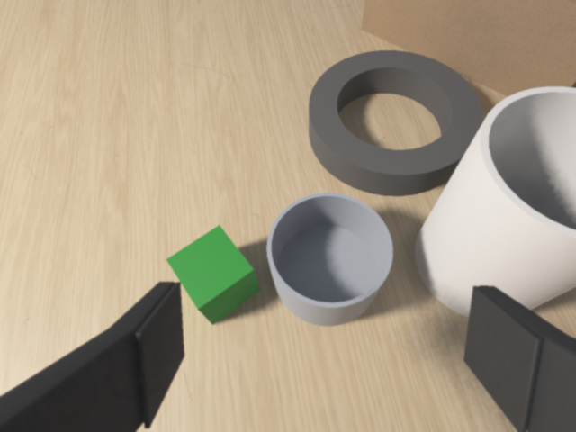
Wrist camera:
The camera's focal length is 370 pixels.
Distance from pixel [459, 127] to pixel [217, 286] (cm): 18 cm
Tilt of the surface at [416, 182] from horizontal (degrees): 90 deg
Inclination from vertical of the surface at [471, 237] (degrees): 0 deg
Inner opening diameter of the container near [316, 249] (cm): 6 cm
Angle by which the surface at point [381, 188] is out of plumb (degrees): 0 deg
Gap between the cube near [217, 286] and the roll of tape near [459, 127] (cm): 8 cm
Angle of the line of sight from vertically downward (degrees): 29 deg
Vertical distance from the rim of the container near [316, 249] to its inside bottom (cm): 3 cm
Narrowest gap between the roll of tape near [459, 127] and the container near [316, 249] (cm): 3 cm
